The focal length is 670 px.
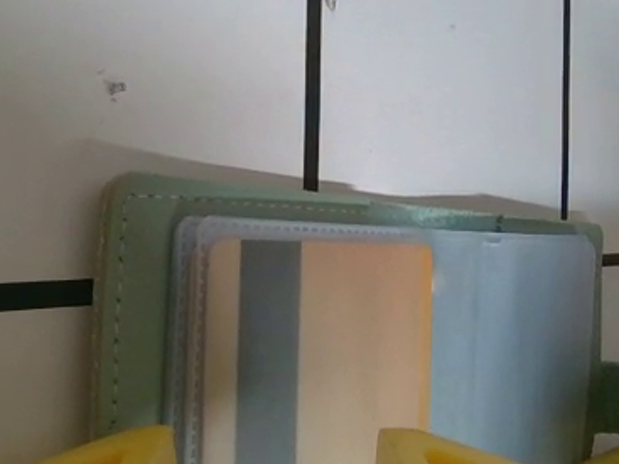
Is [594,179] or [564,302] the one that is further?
[594,179]

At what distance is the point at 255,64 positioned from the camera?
0.12 m

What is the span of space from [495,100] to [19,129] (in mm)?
121

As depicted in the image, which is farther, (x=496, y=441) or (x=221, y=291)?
(x=496, y=441)

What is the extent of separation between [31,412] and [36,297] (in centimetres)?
1.7

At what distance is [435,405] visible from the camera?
5.58 inches

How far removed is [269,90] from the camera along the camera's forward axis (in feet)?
0.40

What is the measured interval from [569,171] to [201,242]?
13.5 cm

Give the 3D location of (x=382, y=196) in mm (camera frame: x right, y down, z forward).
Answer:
(15, -8, 143)

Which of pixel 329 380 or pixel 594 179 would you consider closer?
pixel 329 380

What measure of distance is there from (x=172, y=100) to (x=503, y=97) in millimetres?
99

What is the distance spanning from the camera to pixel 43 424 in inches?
3.76

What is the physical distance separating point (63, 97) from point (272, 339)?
5.0cm

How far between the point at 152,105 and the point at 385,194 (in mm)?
58

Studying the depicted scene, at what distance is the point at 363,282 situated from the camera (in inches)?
4.83

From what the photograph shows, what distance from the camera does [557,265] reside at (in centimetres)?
17.5

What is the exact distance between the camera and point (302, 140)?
0.420 ft

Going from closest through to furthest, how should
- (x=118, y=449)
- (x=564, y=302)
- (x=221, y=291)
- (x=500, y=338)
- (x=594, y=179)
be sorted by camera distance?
(x=118, y=449)
(x=221, y=291)
(x=500, y=338)
(x=564, y=302)
(x=594, y=179)

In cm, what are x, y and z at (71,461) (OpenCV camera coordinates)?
(-2.8, 2.7, 7.8)

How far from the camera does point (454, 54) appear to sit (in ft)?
0.53

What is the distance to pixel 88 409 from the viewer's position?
0.10 metres

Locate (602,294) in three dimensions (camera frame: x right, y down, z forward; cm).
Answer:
(9.2, 1.9, 21.5)

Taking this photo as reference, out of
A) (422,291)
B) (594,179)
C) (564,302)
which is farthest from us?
(594,179)
